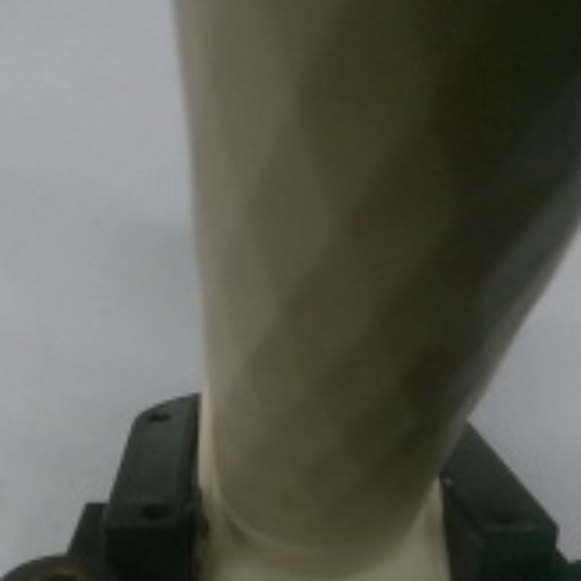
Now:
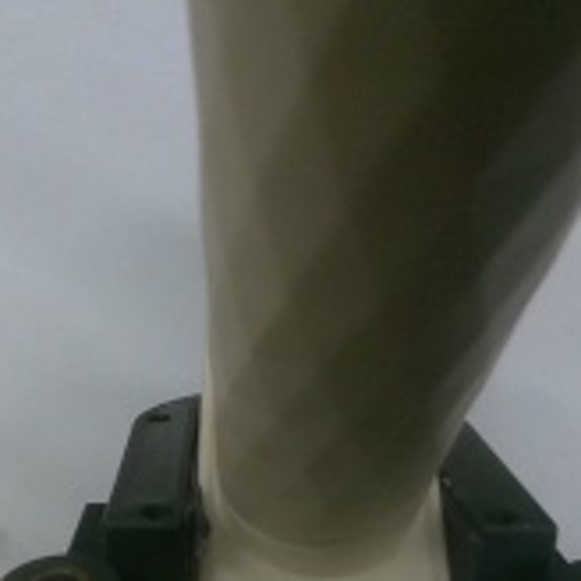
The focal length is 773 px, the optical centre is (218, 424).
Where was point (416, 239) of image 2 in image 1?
on the gripper
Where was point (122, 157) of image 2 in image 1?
out of view
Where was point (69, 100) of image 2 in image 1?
out of view
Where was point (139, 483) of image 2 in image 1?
on the gripper
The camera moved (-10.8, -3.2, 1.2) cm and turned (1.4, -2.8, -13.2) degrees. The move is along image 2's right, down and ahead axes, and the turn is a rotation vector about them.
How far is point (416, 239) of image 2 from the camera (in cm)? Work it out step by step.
Match in image 1: it moves with the camera, so can't triangulate
Depth by eye: about 4.4 cm
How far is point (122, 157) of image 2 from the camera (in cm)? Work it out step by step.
Match in image 1: out of view, so can't triangulate
Depth by eye: about 23.4 cm
